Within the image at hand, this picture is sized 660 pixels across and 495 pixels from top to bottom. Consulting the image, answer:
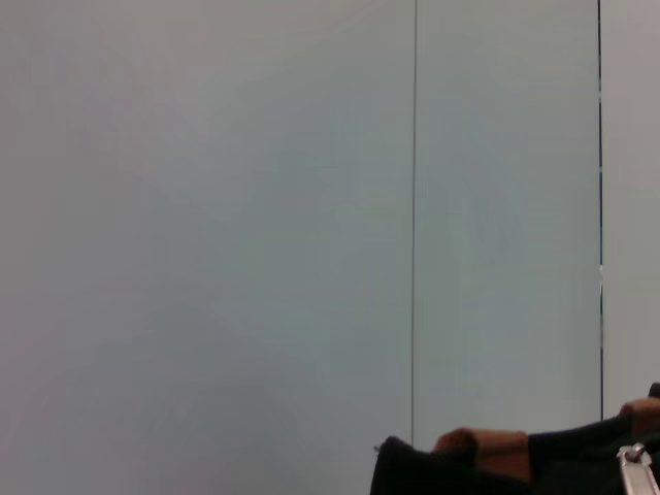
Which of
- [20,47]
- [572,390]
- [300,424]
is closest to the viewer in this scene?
[20,47]

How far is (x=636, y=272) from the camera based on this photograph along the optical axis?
2.450 feet

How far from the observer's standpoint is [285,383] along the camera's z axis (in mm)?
472

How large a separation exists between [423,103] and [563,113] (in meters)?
0.231

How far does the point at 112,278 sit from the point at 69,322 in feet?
0.115

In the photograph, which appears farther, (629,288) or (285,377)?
(629,288)

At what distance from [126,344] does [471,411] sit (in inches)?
14.72

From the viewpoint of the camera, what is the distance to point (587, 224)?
0.752 metres

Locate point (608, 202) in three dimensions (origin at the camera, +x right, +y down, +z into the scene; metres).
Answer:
(0.347, -0.058, 0.769)

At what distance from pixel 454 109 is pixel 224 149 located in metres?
0.269

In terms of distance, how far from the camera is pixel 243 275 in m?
0.446

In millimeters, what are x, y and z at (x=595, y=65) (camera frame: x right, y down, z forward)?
(327, -222, 762)

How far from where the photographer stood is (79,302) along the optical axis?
371 millimetres

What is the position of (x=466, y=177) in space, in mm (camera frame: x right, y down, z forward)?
(142, -72, 623)

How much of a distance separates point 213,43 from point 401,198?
212mm

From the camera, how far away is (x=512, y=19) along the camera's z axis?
66.5 cm

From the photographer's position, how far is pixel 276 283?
0.466 metres

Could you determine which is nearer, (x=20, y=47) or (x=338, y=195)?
(x=20, y=47)

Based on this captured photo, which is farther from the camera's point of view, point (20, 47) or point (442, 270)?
point (442, 270)

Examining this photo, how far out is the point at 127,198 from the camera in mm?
389

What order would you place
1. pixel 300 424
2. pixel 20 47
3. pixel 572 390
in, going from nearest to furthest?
pixel 20 47, pixel 300 424, pixel 572 390

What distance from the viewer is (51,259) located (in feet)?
1.179
